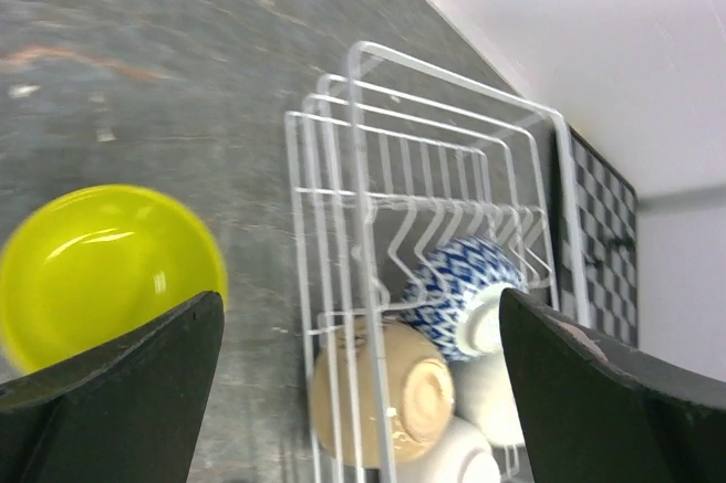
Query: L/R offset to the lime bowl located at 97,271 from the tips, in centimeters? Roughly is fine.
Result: left 15
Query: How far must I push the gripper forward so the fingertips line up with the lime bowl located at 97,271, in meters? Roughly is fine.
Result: 0.08
